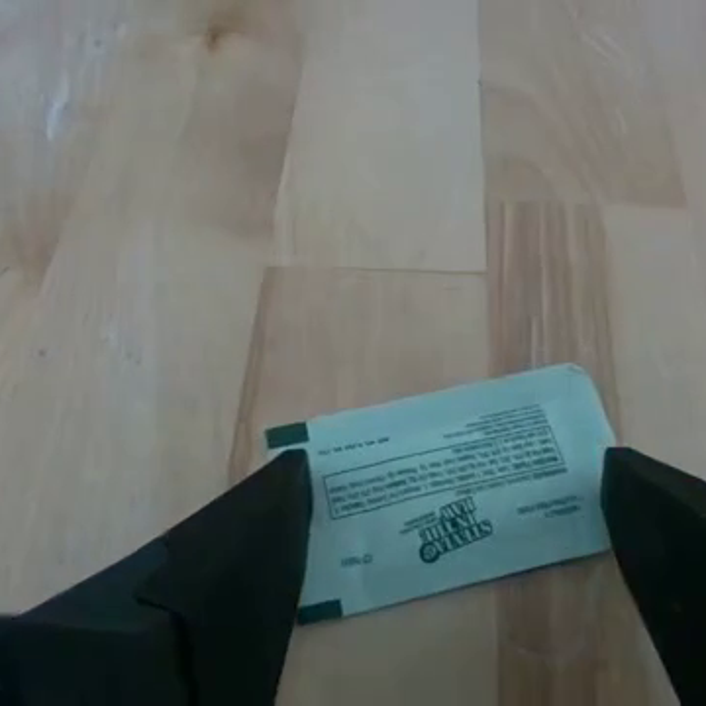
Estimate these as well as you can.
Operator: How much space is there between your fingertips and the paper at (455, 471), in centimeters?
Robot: 1.3 centimeters
